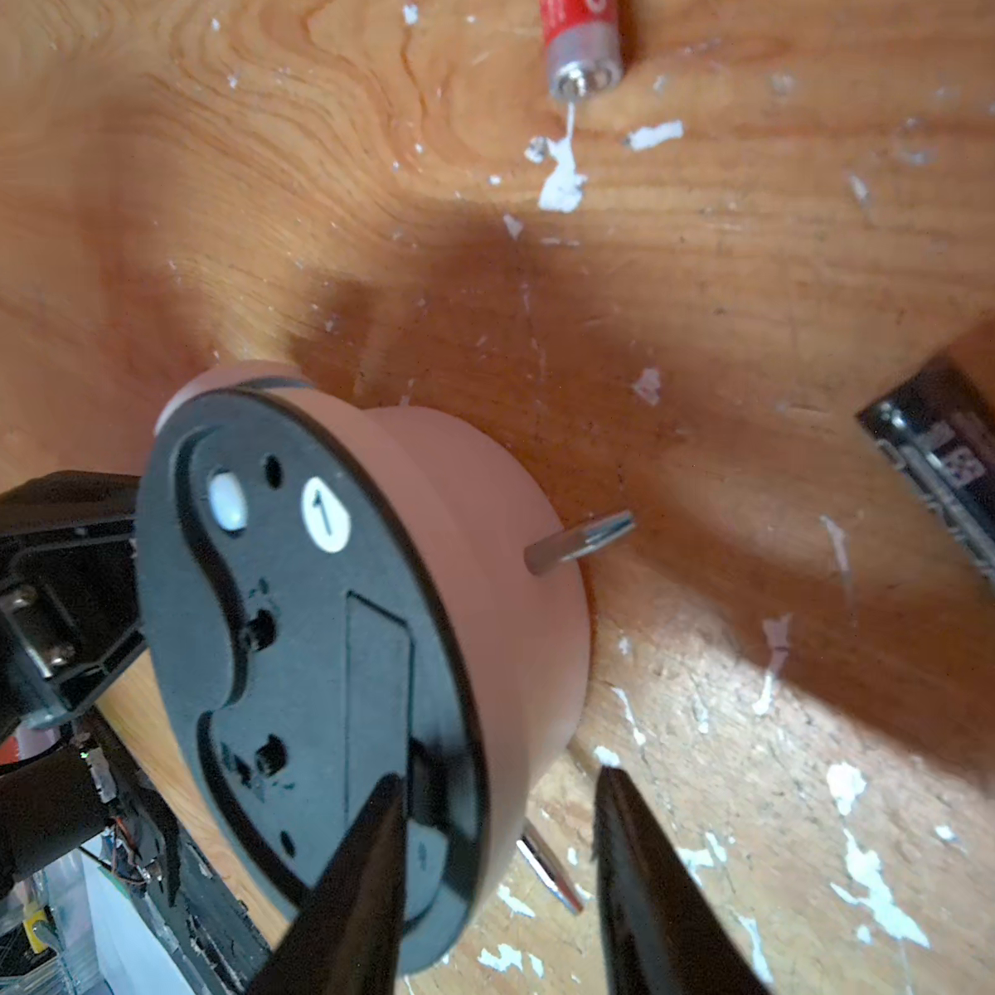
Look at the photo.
### How much do the fingers need to go left or right to get in line with the red battery? (in millimeters)
right: 11 mm

### Project the fingertip-to-red battery vector onto the approach axis: how long is it?
[a] 36 mm [b] 57 mm
[b] 57 mm

### Tool frame: the red battery's up/down offset from the tool axis?
[a] down: 106 mm [b] up: 106 mm
[b] up: 106 mm

